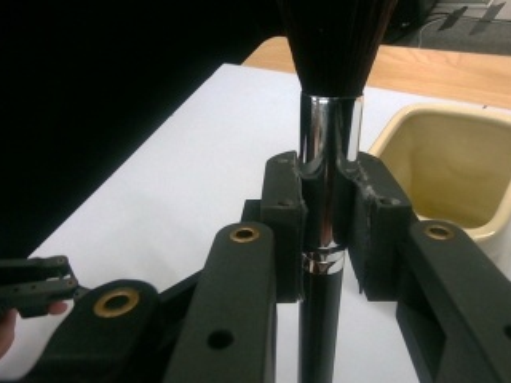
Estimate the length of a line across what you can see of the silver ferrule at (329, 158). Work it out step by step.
True size: about 4.2 cm
Edges: (327, 253), (331, 98)
Size in pixels = sqrt((331 - 327)^2 + (253 - 98)^2) = 155 px
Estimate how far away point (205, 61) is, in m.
1.141
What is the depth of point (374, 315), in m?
0.255
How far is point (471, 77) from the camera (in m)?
0.387
